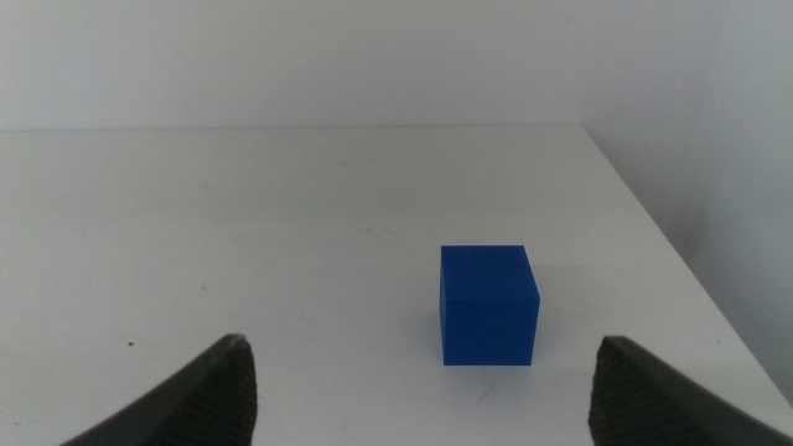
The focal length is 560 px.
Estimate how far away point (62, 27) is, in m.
0.593
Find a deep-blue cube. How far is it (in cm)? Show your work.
Position in the image: (488, 286)
Edge pixels: (490, 245), (490, 364)
Size in the image = 364 - 245 = 119 px
True size: about 6.8 cm
Depth = focal length * true size / size in the image = 560 * 6.8 / 119 = 32.0 cm
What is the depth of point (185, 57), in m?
0.607
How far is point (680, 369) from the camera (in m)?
0.318
